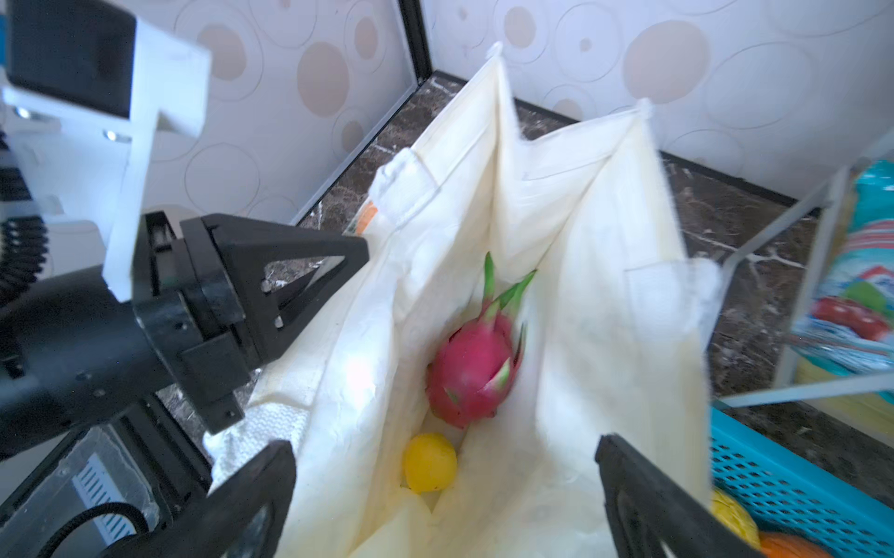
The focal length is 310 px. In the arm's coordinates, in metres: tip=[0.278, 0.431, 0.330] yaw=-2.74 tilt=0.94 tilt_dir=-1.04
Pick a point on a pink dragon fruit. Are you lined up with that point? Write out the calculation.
Pink dragon fruit: at (471, 372)
Where the gripper would land if lowered straight down: (486, 446)
Gap right in the image ≈ -0.008 m
Gap up in the image ≈ 0.063 m
Image right, in the arm's axes = (cos(yaw), sin(yaw)) = (cos(-2.74), sin(-2.74)) = (-0.920, -0.391)
Image up, in the arm's axes = (-sin(yaw), cos(yaw)) = (0.391, -0.920)
Move = gap right × image right + gap up × image up = -0.008 × (-0.920, -0.391) + 0.063 × (0.391, -0.920) = (0.032, -0.055) m
Goal = tip + move = (0.278, 0.431) + (0.032, -0.055) = (0.310, 0.376) m
Distance to move = √(0.032² + (-0.055)²) = 0.064 m
Lined up (within 0.02 m)? 0.064 ≥ 0.02, so no
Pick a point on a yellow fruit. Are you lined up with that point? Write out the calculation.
Yellow fruit: at (430, 461)
Where the gripper would land if lowered straight down: (486, 446)
Gap right in the image ≈ -0.060 m
Gap up in the image ≈ -0.014 m
Image right, in the arm's axes = (cos(yaw), sin(yaw)) = (cos(-2.74), sin(-2.74)) = (-0.920, -0.391)
Image up, in the arm's axes = (-sin(yaw), cos(yaw)) = (0.391, -0.920)
Move = gap right × image right + gap up × image up = -0.060 × (-0.920, -0.391) + (-0.014) × (0.391, -0.920) = (0.050, 0.036) m
Goal = tip + move = (0.278, 0.431) + (0.050, 0.036) = (0.328, 0.467) m
Distance to move = √(0.050² + 0.036²) = 0.062 m
Lined up (within 0.02 m)? 0.062 ≥ 0.02, so no
